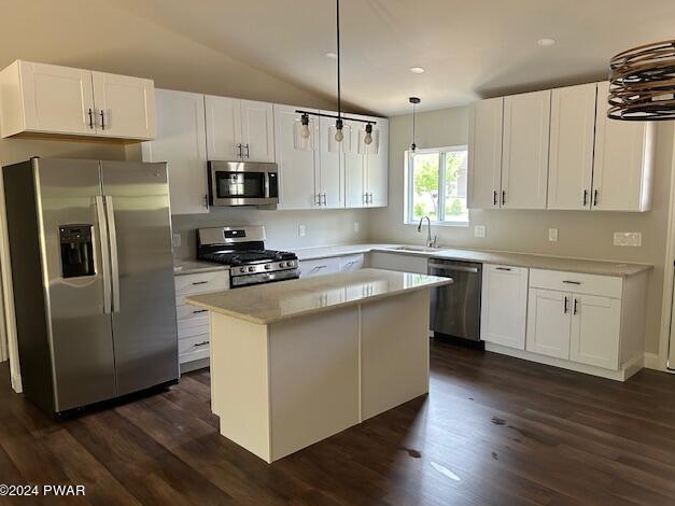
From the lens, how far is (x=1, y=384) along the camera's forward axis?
4189mm

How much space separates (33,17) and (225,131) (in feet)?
5.57

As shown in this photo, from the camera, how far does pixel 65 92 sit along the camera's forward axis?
3665 mm

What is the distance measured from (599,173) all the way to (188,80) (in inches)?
152

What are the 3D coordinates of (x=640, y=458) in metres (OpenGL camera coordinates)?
(1.79, -1.22, -2.96)

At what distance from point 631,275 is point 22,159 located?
16.8ft

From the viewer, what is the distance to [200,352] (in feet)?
14.7

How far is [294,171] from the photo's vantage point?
5.41 meters

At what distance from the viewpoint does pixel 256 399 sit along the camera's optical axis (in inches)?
117

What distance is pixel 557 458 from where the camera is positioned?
2954 millimetres

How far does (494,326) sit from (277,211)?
2.64m

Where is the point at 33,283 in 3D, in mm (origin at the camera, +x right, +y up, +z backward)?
(-2181, -220, -3572)

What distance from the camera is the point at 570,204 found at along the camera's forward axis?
4478 millimetres

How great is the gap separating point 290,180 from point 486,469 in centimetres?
353

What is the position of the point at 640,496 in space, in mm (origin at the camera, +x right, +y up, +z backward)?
(1562, -1259, -2574)

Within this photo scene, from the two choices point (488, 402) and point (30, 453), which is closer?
point (30, 453)

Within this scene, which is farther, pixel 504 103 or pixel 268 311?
pixel 504 103

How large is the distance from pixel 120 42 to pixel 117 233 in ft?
5.84

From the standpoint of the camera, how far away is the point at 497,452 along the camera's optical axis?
3.01 m

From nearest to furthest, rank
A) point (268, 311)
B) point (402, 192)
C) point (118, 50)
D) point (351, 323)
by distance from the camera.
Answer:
point (268, 311)
point (351, 323)
point (118, 50)
point (402, 192)

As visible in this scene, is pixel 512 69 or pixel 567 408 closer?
pixel 567 408

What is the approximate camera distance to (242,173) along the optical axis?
4852 mm

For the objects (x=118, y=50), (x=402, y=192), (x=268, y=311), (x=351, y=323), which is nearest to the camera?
(x=268, y=311)
